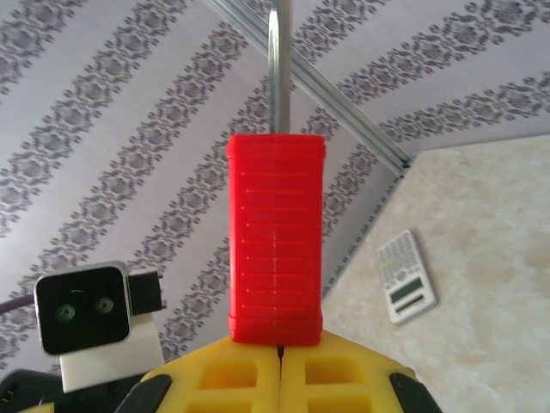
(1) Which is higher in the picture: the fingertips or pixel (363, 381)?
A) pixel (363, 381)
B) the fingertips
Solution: B)
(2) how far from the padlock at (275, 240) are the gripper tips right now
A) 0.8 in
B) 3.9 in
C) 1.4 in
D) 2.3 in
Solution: C)
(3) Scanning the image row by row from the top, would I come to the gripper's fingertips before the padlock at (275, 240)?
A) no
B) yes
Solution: A)
